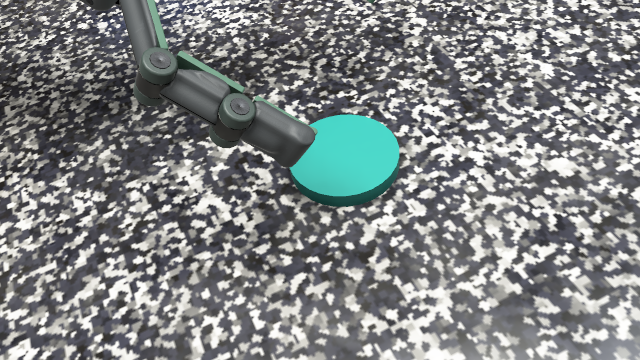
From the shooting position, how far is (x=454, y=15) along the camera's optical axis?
1.416 ft

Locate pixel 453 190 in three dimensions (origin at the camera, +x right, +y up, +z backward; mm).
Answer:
(78, -6, -320)

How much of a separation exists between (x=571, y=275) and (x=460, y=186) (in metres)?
0.077

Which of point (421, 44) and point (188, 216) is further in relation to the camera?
point (421, 44)

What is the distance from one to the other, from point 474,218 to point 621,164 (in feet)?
0.312

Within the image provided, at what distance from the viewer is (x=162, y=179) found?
351 millimetres

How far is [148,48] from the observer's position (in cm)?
25.0

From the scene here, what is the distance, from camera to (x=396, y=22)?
0.434 meters

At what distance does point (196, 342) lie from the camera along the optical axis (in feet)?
0.904

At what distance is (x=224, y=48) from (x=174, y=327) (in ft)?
0.778

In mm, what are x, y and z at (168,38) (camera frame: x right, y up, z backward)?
(-125, 117, -454)

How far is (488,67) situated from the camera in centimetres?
38.7

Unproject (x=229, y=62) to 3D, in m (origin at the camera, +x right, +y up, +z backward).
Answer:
(-0.070, 0.091, -0.424)

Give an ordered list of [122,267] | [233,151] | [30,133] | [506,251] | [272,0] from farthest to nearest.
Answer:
1. [272,0]
2. [30,133]
3. [233,151]
4. [122,267]
5. [506,251]

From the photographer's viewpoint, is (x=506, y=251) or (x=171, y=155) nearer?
(x=506, y=251)

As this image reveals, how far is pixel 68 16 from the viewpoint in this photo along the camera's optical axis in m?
0.494

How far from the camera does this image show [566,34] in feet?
1.316

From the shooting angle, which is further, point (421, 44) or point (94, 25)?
point (94, 25)

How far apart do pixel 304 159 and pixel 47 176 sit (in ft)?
0.570

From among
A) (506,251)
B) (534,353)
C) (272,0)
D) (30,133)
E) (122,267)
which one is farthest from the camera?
(272,0)

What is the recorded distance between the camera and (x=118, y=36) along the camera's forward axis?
1.523ft

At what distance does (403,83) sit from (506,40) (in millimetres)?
88

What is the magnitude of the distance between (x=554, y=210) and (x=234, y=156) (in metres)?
0.195
